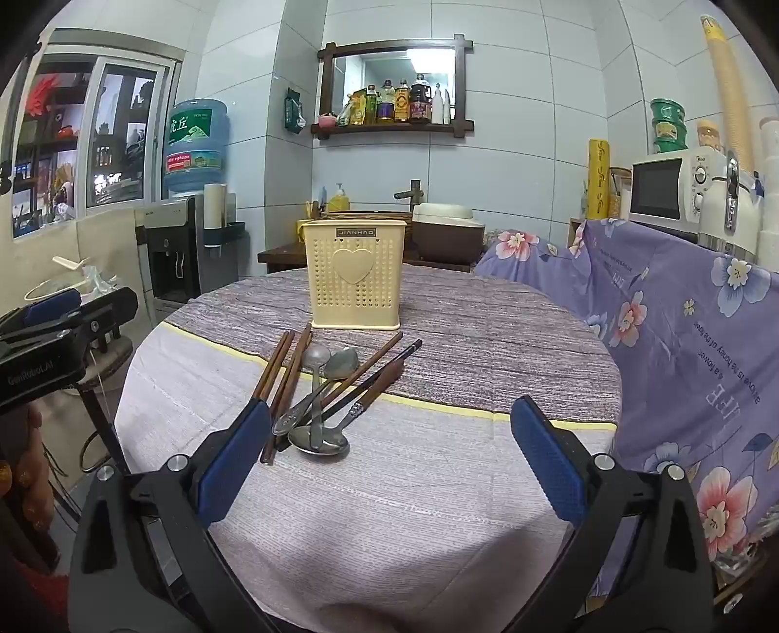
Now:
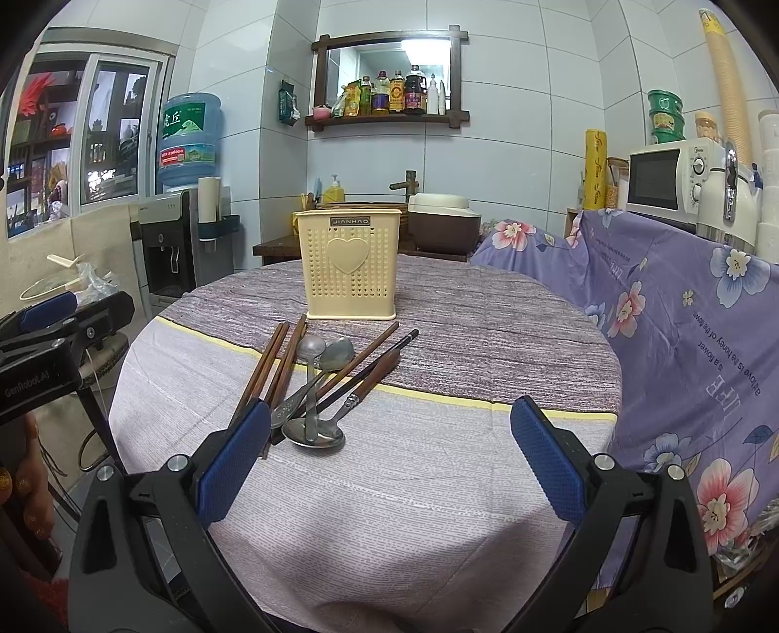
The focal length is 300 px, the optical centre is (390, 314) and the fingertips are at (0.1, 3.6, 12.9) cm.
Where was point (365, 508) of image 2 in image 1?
[368, 513]
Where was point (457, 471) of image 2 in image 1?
[458, 479]
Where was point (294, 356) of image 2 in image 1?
[300, 365]
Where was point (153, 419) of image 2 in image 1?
[159, 424]
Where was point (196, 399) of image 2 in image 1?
[202, 405]
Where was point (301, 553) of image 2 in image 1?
[305, 556]
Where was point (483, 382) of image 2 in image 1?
[484, 392]
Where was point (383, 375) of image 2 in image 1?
[387, 384]
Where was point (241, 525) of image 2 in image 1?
[246, 528]
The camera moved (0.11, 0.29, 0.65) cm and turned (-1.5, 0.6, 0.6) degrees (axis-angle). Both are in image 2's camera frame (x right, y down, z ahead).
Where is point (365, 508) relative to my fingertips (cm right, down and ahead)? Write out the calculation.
Same point in image 1: (368, 513)
Lens distortion: too large to triangulate
Depth by eye ~ 16.3 cm
Right of the camera ~ -1.6 cm
Down from the camera ~ 12.5 cm
From the fingertips = (right, down, depth) - fingertips = (-1.6, 12.5, 16.3) - (0.1, 3.6, 12.9) = (-1.7, 8.9, 3.4) cm
Between the fingers? no
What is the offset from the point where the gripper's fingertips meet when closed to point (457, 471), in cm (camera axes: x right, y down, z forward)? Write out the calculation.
Same point in image 1: (458, 479)
Lens distortion: too large to triangulate
Depth by eye ~ 19.1 cm
Right of the camera ~ 4.8 cm
Down from the camera ~ 11.3 cm
From the fingertips = (right, down, depth) - fingertips = (4.8, 11.3, 19.1) - (0.1, 3.6, 12.9) = (4.7, 7.7, 6.2) cm
Between the fingers? no
